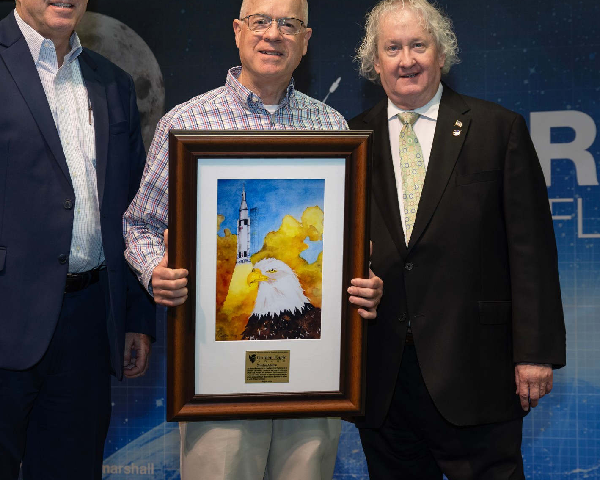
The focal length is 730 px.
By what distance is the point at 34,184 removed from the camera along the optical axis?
197cm

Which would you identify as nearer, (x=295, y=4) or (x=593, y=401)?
(x=295, y=4)

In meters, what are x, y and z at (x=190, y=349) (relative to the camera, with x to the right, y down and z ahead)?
(-0.27, 0.27, 1.83)

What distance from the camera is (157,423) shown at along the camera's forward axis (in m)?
3.47

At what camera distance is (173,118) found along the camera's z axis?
200cm

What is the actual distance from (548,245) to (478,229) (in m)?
0.22

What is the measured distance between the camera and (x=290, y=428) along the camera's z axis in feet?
6.50

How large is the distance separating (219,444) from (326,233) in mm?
614

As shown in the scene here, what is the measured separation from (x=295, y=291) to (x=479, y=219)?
0.62 meters

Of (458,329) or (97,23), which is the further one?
(97,23)

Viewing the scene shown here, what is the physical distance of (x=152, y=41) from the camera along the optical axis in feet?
11.3

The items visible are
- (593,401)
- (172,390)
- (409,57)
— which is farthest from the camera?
(593,401)

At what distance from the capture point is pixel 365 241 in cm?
187

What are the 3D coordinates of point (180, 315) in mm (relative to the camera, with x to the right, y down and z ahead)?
(-295, 187, 1815)

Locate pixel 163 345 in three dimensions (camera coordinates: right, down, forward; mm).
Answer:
(-654, 501, 3498)

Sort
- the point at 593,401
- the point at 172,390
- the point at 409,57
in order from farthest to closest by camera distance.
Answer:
1. the point at 593,401
2. the point at 409,57
3. the point at 172,390

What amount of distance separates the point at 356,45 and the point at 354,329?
1848mm

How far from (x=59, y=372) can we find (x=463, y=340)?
1.16m

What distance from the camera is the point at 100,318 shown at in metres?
2.15

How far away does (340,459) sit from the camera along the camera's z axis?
3430 millimetres

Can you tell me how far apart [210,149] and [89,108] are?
24.2 inches

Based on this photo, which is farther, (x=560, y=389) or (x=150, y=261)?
(x=560, y=389)

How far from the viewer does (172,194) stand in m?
1.76
